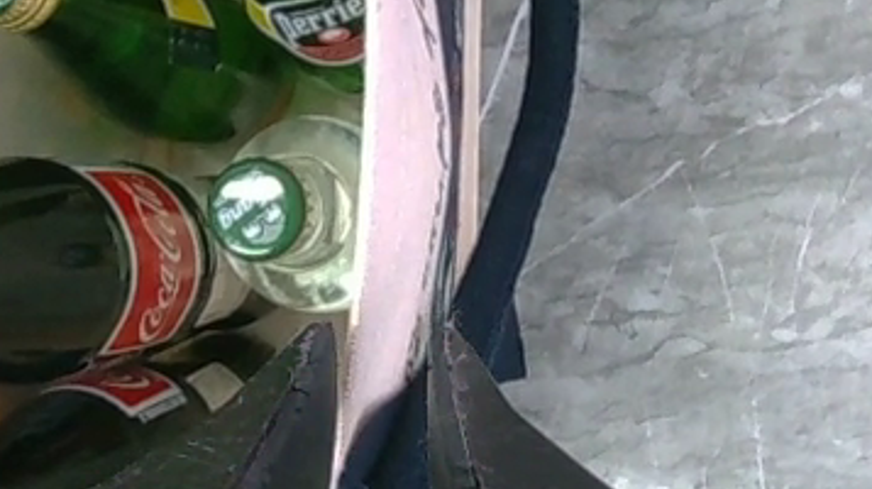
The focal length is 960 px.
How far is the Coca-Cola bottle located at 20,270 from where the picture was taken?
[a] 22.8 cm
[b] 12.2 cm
[a] 22.8 cm

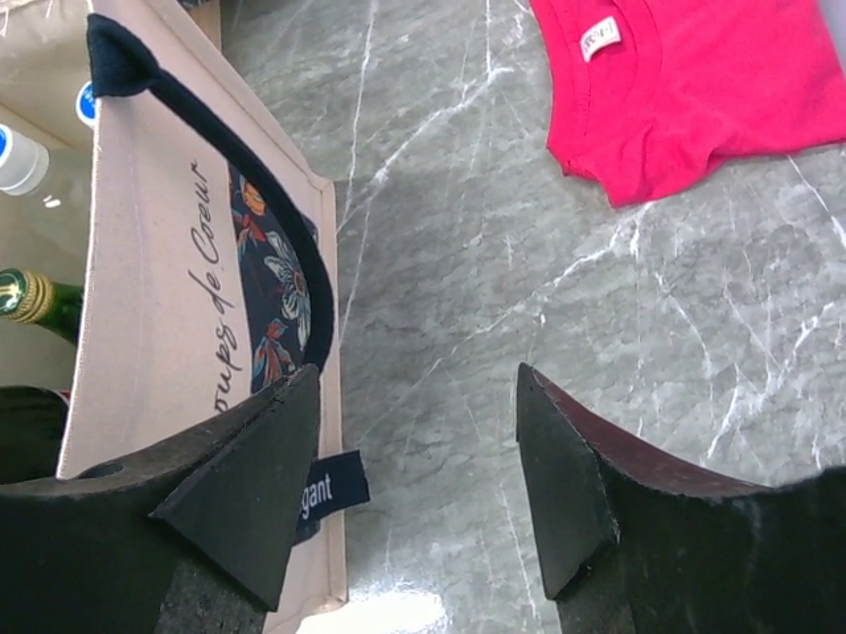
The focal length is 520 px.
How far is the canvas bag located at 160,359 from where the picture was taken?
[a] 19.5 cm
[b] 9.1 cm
[a] 19.5 cm

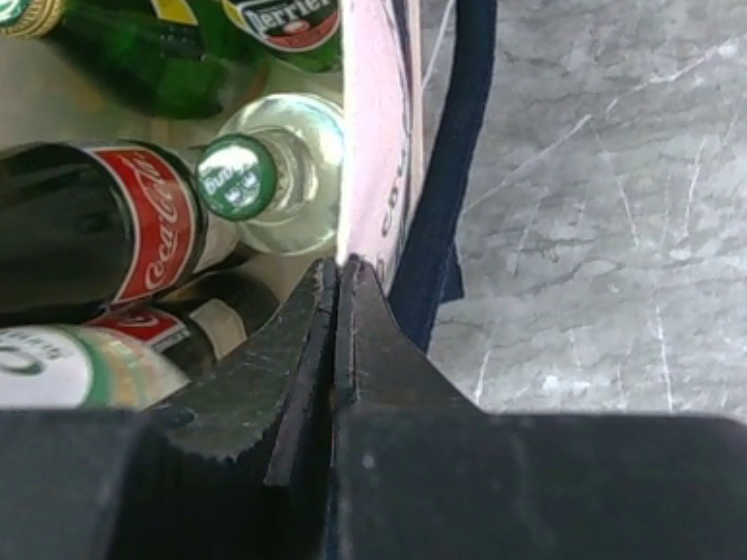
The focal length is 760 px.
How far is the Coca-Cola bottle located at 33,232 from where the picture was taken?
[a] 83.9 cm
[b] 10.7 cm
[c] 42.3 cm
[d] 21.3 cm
[d] 21.3 cm

